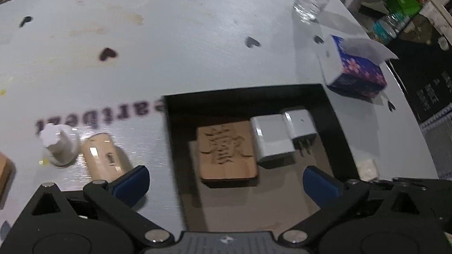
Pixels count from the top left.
Q1. Using pixel coordinates with the origin at the top-left corner, does the white knob have a smaller x value than the block @ 226,151?
A1. yes

Q2. After turning this image a quarter turn clockwise, is the block @ 226,151 above or below the white knob?
A2. below

